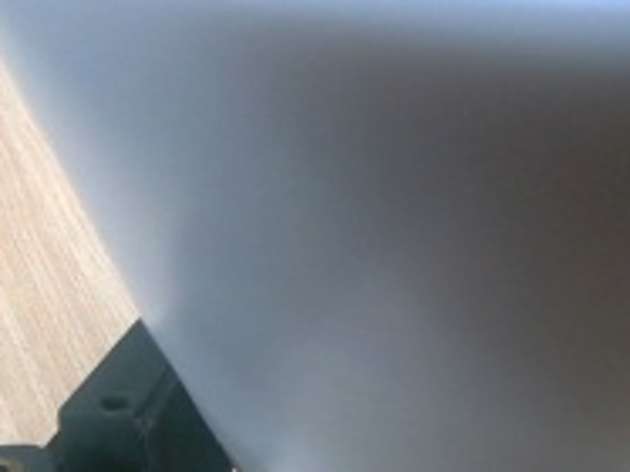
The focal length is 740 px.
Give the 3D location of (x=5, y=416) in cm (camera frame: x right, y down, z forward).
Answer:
(-6.1, 3.6, 15.0)

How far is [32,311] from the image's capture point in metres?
0.165

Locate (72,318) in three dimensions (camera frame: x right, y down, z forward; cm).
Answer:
(-5.2, 1.8, 16.3)

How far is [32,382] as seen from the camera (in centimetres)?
15.5

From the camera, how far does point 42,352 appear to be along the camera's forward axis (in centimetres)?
15.9

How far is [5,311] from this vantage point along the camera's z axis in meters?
0.166

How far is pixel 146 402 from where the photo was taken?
2.94 inches

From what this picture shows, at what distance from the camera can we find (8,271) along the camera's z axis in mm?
173

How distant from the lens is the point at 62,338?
0.526 ft

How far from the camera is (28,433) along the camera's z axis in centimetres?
14.7

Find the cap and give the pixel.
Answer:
(490,210)
